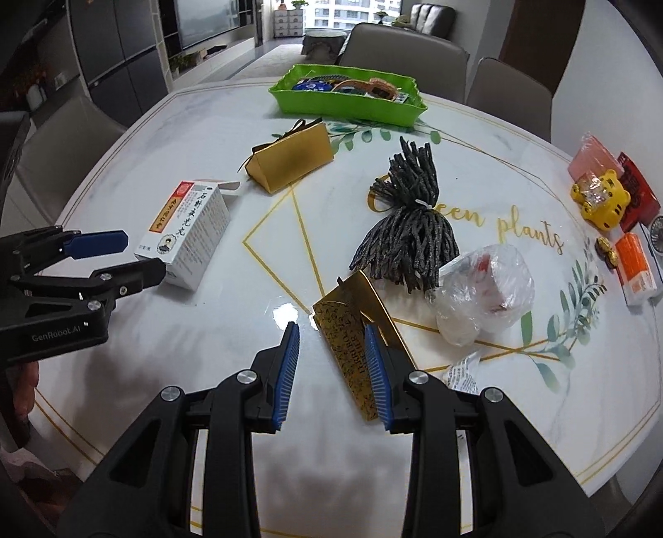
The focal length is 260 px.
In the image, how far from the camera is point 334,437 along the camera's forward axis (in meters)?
0.155

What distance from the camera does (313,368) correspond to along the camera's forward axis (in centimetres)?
18.1

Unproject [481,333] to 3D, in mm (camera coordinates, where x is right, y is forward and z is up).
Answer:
(137, 197, -61)

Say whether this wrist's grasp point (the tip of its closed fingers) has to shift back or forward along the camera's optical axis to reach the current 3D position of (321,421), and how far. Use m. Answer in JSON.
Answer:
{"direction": "forward", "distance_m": 0.031}

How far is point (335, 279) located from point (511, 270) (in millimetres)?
142

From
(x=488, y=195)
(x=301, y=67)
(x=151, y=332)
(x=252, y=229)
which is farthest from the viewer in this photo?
(x=301, y=67)

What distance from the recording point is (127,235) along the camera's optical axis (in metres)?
0.156

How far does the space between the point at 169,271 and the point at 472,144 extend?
0.471 meters

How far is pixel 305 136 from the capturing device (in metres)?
0.257

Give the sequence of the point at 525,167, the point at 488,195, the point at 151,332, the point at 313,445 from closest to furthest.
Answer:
1. the point at 313,445
2. the point at 151,332
3. the point at 488,195
4. the point at 525,167

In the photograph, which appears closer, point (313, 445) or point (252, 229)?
point (313, 445)

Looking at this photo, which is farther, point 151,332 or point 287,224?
point 287,224

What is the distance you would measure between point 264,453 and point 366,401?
8.6 centimetres

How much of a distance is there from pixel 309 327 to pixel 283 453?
0.337ft

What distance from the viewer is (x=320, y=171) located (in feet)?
0.940

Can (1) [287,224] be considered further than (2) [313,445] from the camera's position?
Yes

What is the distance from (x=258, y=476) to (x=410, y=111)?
46.0 cm

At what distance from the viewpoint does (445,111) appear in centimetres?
41.4

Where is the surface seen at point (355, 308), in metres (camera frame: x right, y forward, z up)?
(0.016, 0.164, -0.027)

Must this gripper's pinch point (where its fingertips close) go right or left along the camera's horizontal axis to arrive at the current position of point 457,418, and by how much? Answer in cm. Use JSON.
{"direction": "right", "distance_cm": 3.5}

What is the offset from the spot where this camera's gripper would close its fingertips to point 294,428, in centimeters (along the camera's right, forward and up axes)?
(-2.7, 2.7, -8.0)

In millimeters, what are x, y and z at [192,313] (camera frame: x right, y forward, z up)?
(-119, 195, -40)

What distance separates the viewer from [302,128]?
0.261 meters

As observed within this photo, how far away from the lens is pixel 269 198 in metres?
0.261

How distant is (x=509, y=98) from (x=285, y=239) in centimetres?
96.6

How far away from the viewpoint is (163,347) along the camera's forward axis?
0.581 ft

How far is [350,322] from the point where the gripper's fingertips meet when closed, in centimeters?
3.9
